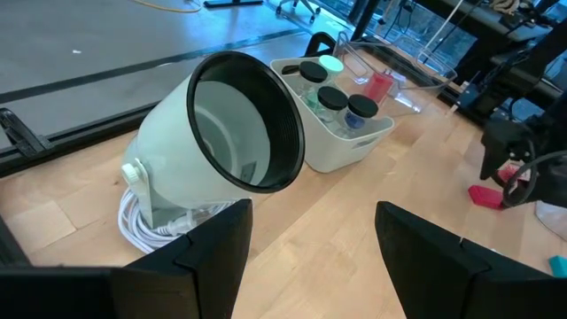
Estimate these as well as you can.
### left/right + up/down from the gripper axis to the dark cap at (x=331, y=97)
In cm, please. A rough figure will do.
5 centimetres to the right; 0 centimetres up

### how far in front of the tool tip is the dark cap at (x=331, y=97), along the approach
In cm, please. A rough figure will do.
31 centimetres

